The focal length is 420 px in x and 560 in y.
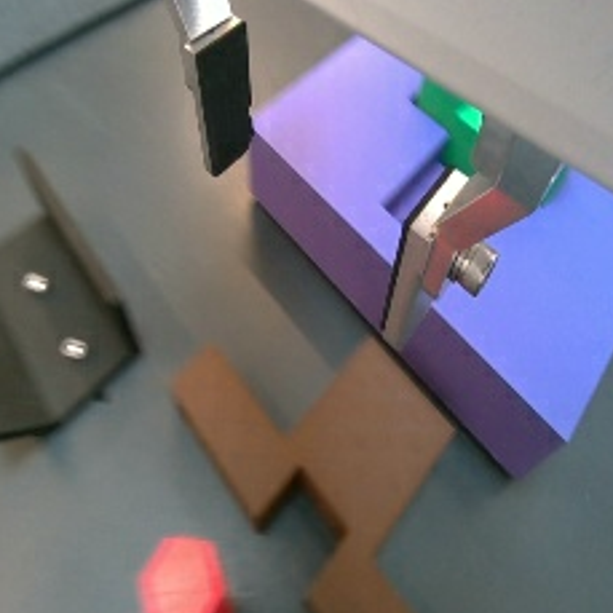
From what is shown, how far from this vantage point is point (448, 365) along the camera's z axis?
9.46 inches

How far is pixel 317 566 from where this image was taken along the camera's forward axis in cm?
22.0

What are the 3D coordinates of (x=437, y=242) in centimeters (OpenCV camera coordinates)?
(3.5, -1.3, 11.5)

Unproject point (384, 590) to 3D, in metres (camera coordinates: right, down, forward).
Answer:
(0.035, 0.097, 0.191)

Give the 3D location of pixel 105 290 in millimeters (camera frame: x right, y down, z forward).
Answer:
(-110, -7, 222)

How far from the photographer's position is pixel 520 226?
0.259 metres

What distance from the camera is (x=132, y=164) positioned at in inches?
12.94

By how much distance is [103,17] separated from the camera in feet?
1.327

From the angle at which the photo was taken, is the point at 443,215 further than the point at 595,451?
No

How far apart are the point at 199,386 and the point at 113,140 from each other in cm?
20.6

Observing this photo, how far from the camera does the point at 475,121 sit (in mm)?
280

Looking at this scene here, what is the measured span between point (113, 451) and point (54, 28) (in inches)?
12.58

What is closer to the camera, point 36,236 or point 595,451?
point 595,451

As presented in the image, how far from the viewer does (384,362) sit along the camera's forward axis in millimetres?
239

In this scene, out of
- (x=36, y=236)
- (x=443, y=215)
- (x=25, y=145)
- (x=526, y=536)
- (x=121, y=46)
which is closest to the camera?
(x=443, y=215)

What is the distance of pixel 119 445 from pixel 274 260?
13.7 cm

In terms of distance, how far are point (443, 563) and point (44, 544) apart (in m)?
0.213

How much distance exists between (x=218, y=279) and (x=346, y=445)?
0.424 feet

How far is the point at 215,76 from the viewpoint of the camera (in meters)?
0.149

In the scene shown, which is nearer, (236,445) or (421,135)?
(236,445)

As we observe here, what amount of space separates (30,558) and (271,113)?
0.797ft

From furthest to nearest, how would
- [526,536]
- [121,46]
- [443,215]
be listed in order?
[121,46]
[526,536]
[443,215]

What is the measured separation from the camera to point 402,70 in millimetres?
316
